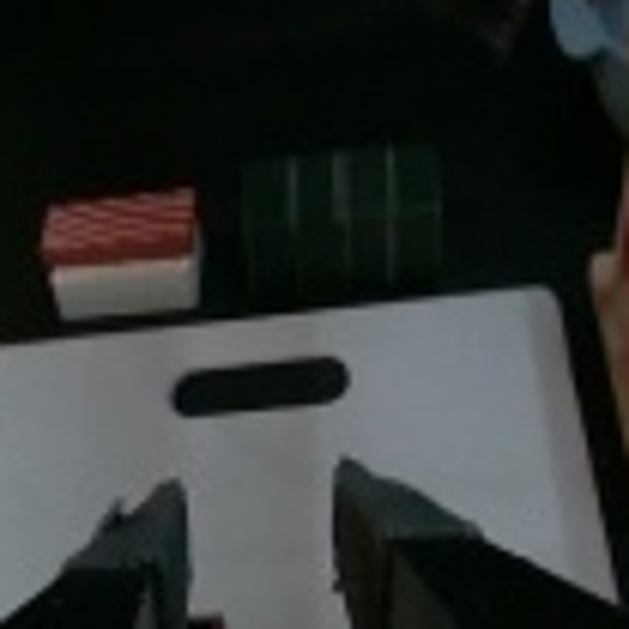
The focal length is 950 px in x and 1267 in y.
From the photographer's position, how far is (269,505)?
39.5 centimetres

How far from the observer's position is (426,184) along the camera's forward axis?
44.7 centimetres

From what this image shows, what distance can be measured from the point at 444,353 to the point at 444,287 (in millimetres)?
35

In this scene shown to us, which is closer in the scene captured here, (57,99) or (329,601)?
(329,601)

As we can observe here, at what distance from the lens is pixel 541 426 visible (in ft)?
1.330

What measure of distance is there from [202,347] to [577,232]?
0.598ft

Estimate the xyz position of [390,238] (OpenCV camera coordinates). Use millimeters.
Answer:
(34, -25, 447)

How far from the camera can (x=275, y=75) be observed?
0.557m

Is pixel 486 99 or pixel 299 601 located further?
pixel 486 99

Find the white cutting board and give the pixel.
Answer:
(45, 547)

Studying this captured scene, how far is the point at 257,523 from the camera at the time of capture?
1.284 feet

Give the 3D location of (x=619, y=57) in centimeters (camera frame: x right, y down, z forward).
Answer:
(14.3, -9.0, 47.4)

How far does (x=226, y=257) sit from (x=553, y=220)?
159 mm

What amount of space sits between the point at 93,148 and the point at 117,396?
14.7 centimetres

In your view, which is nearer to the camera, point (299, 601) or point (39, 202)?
point (299, 601)

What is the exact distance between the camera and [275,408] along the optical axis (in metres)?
0.421

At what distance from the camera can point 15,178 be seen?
0.529 metres

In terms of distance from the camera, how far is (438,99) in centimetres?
53.2
